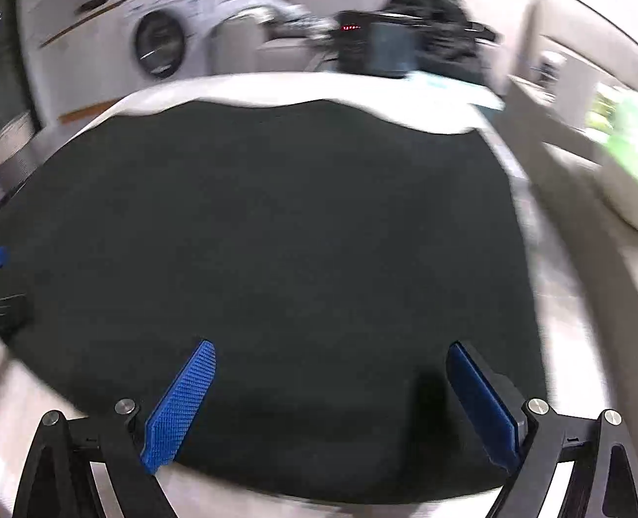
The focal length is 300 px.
front-most of the spot at (x=385, y=216), the spot at (x=179, y=460) - the spot at (x=179, y=460)
the spot at (x=455, y=54) distance from viewpoint - 0.863 metres
the spot at (x=421, y=52) vs the spot at (x=550, y=296) depth delta - 0.703 metres
measured depth of the spot at (x=316, y=449) - 0.103 metres
the spot at (x=347, y=457) depth from viewpoint - 0.100 metres
